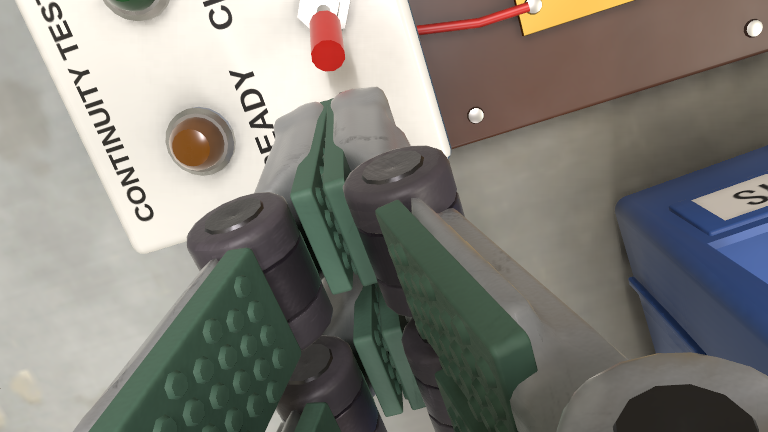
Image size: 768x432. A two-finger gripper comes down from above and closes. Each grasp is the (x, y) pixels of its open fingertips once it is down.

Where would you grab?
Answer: [[279, 44], [388, 29]]

